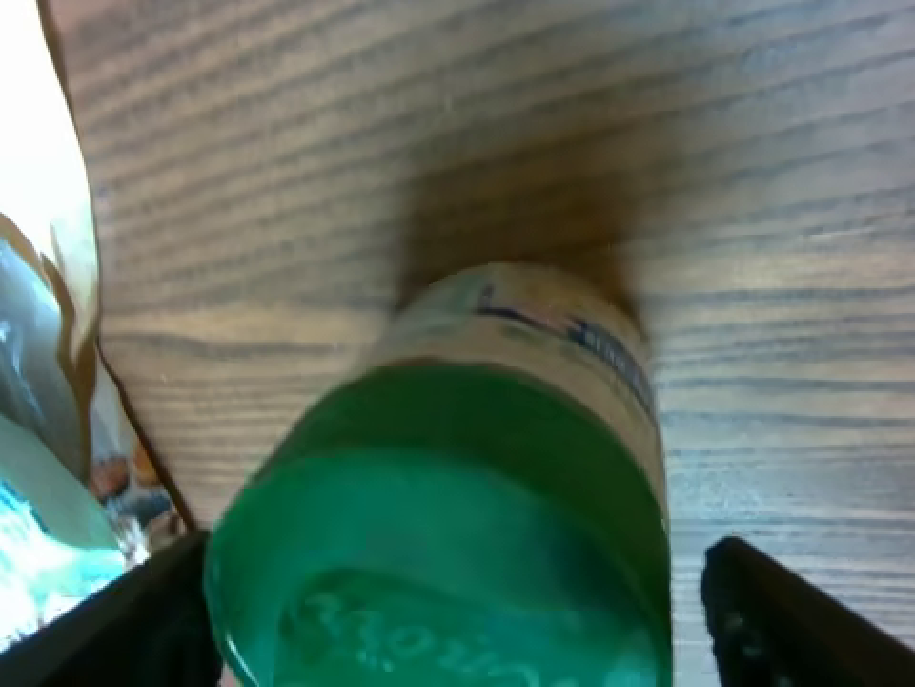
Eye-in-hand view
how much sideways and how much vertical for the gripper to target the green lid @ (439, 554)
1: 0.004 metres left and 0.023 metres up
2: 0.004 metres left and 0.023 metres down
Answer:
1: 0.004 metres left and 0.023 metres up
